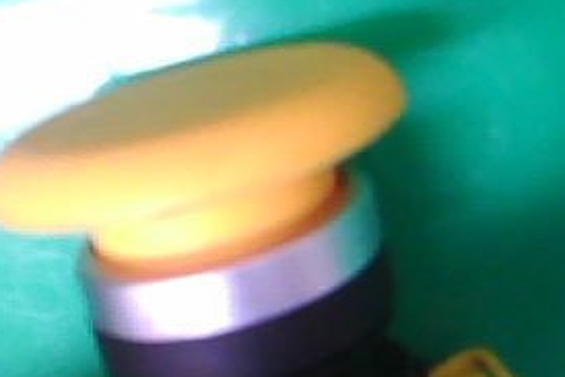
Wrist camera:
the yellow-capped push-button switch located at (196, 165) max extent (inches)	1.5
